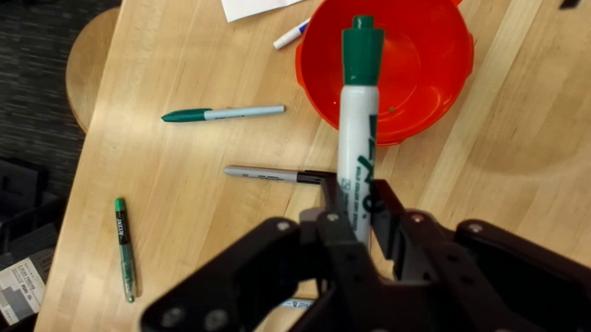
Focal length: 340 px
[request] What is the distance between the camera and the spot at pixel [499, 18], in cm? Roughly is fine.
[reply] 34
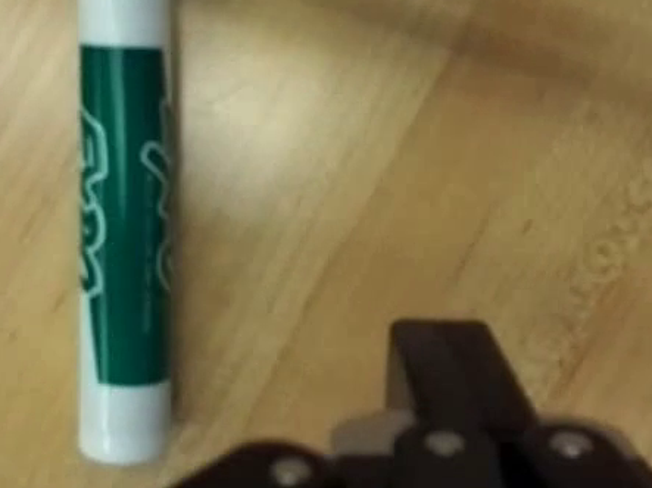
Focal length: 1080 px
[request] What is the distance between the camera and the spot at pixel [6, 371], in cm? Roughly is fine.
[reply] 23
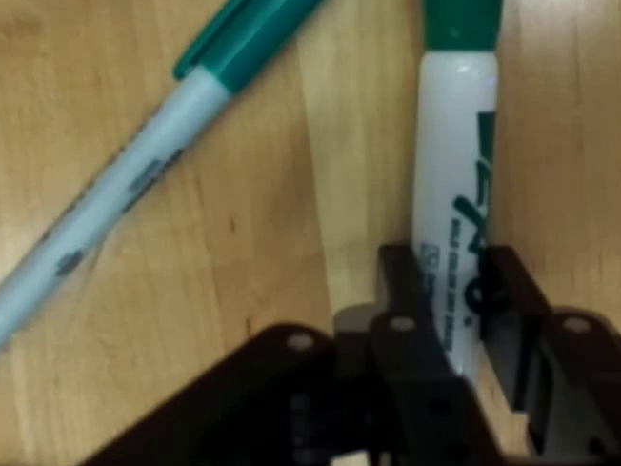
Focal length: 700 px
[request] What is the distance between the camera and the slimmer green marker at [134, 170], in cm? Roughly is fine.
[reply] 15
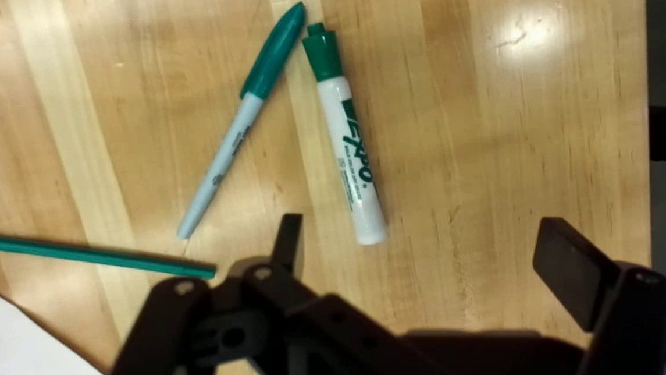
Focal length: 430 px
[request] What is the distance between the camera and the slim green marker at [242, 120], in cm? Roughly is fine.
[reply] 23
